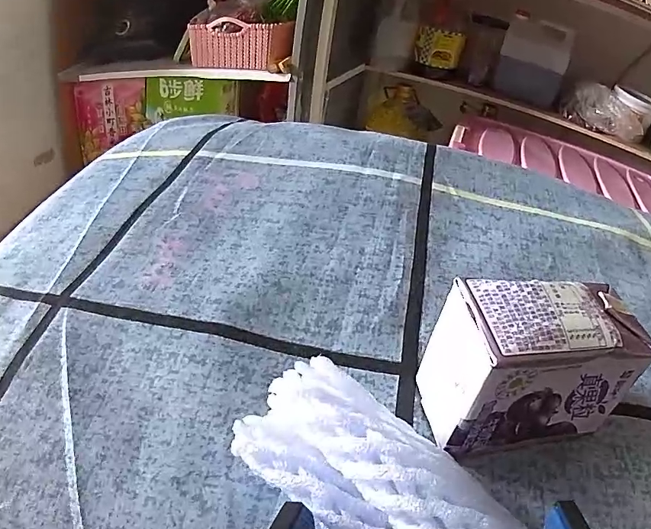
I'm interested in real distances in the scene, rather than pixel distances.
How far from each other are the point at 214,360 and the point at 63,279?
10.5 cm

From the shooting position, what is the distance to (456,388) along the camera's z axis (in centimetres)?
13.6

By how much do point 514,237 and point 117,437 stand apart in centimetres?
22.9

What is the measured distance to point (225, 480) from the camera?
0.14 metres

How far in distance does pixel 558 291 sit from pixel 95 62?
50.69 inches

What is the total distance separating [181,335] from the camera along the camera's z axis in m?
0.19

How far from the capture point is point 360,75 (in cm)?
114.6

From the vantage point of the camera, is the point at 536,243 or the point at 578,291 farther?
the point at 536,243

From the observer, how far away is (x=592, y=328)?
126mm

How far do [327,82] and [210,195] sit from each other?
2.372 feet

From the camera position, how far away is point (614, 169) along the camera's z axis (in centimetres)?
95.2

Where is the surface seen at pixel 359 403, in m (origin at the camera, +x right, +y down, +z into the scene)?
(0.010, 0.042, 0.136)

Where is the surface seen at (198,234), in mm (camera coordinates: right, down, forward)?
(-69, -18, 247)

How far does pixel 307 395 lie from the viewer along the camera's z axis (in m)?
0.14

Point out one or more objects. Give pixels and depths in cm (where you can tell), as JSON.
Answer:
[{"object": "blue tablecloth", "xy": [210, 282], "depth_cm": 21.4}, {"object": "purple milk carton", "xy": [530, 366], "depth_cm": 12.0}, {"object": "white foam net sleeve", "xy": [408, 511]}]

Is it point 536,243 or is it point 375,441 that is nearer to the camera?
point 375,441

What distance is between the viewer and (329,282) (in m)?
0.22

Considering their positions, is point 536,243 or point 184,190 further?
point 184,190
